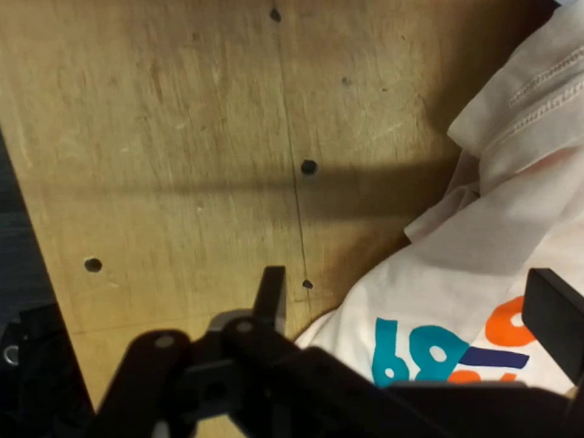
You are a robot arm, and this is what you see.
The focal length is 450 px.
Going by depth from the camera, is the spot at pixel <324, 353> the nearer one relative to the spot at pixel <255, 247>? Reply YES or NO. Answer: YES
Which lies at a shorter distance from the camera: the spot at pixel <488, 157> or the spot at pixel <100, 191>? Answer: The spot at pixel <488, 157>
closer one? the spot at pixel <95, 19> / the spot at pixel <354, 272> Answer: The spot at pixel <95, 19>
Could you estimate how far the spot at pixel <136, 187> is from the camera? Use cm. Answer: 24 cm
